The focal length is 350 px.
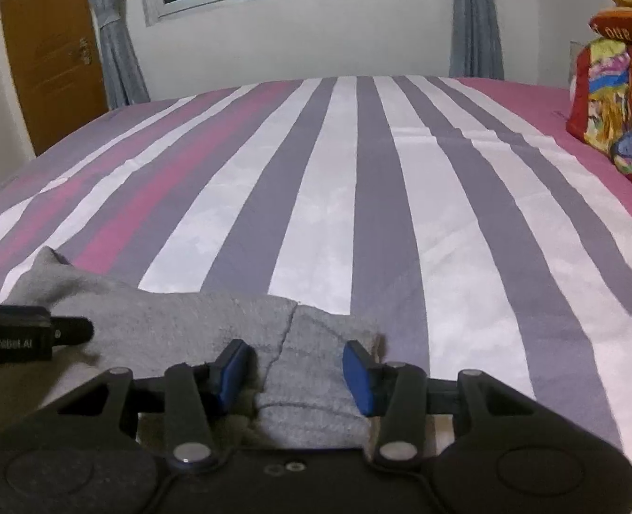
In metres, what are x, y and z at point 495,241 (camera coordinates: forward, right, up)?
(0.244, 0.139, 0.013)

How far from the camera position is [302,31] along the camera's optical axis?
4.911ft

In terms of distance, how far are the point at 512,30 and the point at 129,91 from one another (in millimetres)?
2076

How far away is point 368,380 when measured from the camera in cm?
10.1

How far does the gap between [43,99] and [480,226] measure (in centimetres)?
260.5

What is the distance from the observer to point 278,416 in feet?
0.415

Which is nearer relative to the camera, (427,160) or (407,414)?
(407,414)

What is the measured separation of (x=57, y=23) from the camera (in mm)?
1325

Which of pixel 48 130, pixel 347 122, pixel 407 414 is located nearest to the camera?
pixel 407 414

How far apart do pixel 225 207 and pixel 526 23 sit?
1.971 metres

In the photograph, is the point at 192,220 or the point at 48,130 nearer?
the point at 192,220

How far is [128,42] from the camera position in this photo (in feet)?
4.694

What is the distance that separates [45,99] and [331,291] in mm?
2543

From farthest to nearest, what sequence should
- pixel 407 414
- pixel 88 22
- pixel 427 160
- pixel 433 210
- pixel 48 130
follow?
1. pixel 48 130
2. pixel 88 22
3. pixel 427 160
4. pixel 433 210
5. pixel 407 414

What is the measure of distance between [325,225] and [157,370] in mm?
181

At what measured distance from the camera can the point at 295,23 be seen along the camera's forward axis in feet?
4.842

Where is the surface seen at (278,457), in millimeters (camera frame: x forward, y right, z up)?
(54, -6, -36)

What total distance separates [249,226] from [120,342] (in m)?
0.158

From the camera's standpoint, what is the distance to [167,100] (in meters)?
1.048

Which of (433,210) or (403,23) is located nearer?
(433,210)

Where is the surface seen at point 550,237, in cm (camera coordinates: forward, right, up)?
(24.5, 19.7, 1.8)

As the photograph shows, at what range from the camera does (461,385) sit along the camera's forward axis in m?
0.083

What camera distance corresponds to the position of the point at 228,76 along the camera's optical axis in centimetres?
163.7
